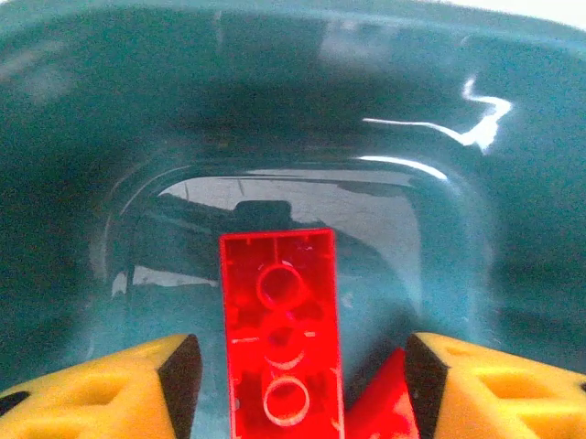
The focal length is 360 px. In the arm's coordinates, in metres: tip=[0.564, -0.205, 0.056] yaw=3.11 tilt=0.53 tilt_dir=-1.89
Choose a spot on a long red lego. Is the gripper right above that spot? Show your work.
Long red lego: pixel (279, 338)
Where the gripper would land: (300, 346)
Gap right in the picture ≈ -0.005 m
Gap up in the picture ≈ 0.003 m
Picture right, in the arm's axes = (cos(yaw), sin(yaw)) = (cos(3.11), sin(3.11)) = (-1.000, 0.032)
Picture up, in the arm's axes = (-sin(yaw), cos(yaw)) = (-0.032, -1.000)
Move = gap right × picture right + gap up × picture up = -0.005 × (-1.000, 0.032) + 0.003 × (-0.032, -1.000) = (0.005, -0.003) m
New position = tip + move = (0.564, -0.205) + (0.005, -0.003) = (0.569, -0.208) m
Length of the move = √(0.005² + (-0.003)²) = 0.006 m
Lined up (within 0.02 m)? 0.006 < 0.02, so yes
